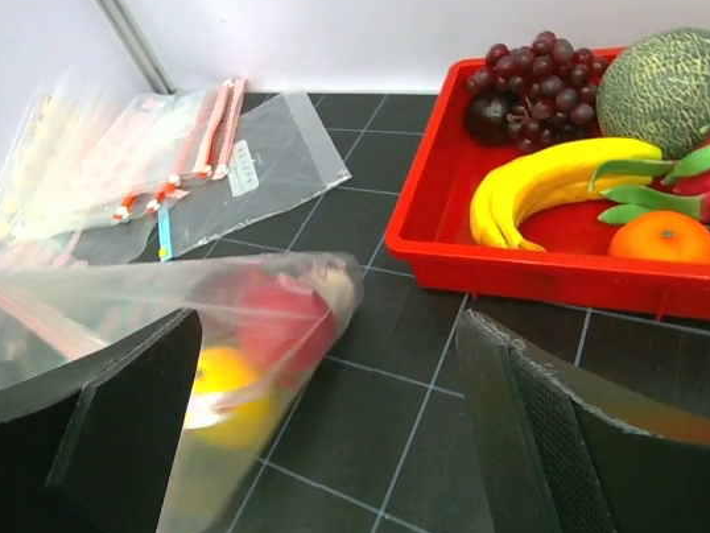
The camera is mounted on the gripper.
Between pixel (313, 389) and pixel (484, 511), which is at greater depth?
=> pixel (313, 389)
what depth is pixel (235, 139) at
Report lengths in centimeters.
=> 76.5 cm
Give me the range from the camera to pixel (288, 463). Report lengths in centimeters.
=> 42.9 cm
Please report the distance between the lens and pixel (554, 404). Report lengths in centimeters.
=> 8.8 cm
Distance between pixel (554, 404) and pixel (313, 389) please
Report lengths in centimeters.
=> 39.6 cm
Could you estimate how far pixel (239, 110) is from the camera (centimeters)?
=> 81.2 cm
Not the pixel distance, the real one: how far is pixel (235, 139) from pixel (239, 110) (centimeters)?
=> 7.4 cm
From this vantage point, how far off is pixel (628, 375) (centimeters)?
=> 40.2 cm
